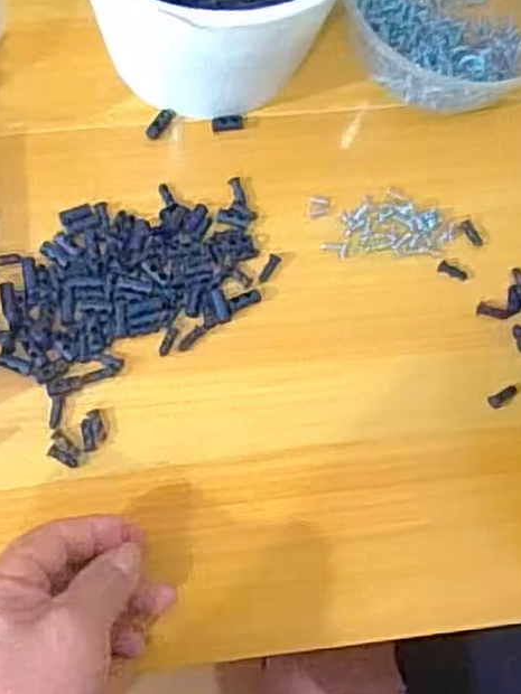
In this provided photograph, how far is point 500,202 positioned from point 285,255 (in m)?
0.131

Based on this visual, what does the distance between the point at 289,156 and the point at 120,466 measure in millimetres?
204

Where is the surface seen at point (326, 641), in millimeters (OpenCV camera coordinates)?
(32, 144, 390)

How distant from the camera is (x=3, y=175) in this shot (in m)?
0.440

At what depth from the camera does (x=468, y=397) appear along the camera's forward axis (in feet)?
1.419

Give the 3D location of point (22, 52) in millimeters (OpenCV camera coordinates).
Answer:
(-144, -178, 466)

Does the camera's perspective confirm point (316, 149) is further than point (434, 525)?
Yes

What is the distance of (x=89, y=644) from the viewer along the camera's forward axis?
0.307 m

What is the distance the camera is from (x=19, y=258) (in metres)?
0.424

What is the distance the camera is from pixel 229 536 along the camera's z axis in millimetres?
399

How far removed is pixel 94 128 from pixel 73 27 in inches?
2.90

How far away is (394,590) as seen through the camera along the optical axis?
0.400 metres

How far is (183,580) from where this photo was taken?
0.389 metres

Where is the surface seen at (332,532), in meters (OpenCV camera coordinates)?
(0.036, 0.094, 0.403)

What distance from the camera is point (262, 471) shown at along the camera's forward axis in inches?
16.06

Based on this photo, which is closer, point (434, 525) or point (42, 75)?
point (434, 525)

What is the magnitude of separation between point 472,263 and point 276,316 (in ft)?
0.382

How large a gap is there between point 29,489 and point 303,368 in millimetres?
155

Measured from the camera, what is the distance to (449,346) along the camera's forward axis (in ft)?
1.436

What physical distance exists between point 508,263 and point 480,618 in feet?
0.629
